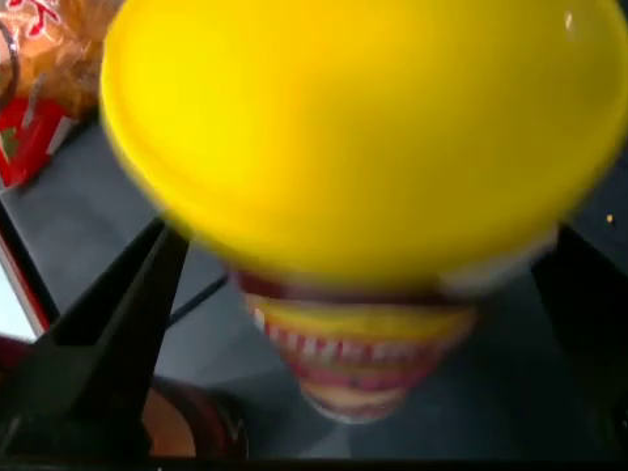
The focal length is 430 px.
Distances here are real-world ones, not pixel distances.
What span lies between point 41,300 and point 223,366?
0.429 feet

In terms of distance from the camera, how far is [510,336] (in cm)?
24.2

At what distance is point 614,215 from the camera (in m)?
0.257

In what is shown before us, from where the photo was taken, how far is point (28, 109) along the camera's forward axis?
309 mm

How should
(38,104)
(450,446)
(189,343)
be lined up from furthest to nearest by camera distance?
(38,104) > (189,343) > (450,446)

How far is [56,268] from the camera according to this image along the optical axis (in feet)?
0.936

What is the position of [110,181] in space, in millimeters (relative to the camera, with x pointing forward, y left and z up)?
(322, 150, 40)

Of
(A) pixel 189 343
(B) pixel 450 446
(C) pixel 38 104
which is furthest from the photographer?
(C) pixel 38 104

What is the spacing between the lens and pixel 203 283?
27.5cm

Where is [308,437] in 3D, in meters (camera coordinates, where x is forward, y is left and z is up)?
(0.223, 0.003, -0.104)

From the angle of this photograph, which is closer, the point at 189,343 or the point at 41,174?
the point at 189,343

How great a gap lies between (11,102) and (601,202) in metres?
0.393

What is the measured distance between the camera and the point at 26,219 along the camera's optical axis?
1.008 ft

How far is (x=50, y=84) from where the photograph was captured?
0.309m

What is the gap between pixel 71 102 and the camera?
0.323m

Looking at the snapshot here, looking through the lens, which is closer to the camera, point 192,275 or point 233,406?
point 233,406

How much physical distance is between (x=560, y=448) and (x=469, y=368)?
55 millimetres

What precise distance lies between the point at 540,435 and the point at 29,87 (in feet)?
1.257

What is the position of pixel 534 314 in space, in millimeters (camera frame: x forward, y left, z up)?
(247, -127, -46)

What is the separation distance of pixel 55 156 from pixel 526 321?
0.352 m

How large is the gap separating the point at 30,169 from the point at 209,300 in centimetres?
17.8

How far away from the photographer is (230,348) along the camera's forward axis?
251 millimetres

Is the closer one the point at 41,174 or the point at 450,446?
the point at 450,446
